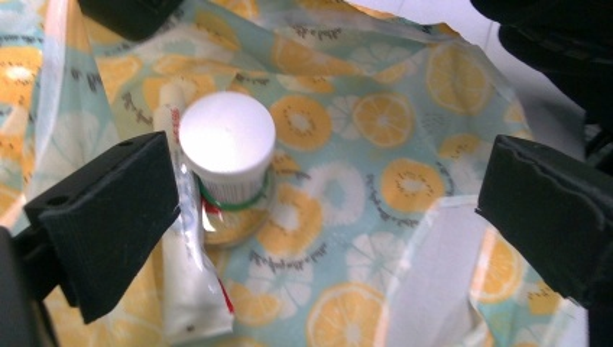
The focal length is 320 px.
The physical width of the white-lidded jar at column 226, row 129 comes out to 0.038 meters.
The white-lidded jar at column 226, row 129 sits 0.134 meters from the camera.
